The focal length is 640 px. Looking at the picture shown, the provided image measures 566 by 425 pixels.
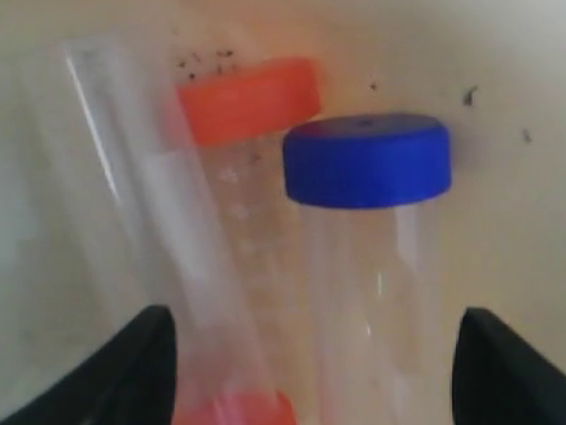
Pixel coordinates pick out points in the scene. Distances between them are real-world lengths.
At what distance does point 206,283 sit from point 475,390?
0.243 feet

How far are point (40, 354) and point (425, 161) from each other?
0.090 metres

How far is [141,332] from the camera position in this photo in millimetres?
104

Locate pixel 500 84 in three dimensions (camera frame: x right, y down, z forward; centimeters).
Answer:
(3.9, -2.3, 11.2)

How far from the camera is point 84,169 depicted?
141 millimetres

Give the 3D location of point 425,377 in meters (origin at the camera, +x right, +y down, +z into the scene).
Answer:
(0.035, 0.040, 0.157)

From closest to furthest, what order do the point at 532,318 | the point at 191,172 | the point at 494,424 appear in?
the point at 494,424 < the point at 532,318 < the point at 191,172

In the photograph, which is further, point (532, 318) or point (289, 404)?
point (289, 404)

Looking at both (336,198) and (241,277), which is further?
(241,277)

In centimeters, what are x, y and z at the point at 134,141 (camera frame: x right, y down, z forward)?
(-3.4, -1.6, 14.7)

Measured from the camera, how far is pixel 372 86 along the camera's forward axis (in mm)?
137

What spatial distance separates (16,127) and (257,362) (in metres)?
0.077

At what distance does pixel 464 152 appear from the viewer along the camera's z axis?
126 millimetres

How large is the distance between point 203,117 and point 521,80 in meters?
0.065

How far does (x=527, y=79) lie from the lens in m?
0.108

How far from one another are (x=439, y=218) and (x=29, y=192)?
0.086m

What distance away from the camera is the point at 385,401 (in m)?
0.170

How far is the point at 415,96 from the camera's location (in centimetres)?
12.9

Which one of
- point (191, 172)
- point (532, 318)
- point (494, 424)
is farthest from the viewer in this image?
point (191, 172)

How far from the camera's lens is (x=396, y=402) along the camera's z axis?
0.166 m

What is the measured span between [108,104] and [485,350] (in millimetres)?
94

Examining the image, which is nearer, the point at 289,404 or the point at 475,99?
the point at 475,99

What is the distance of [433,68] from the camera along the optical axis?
121mm
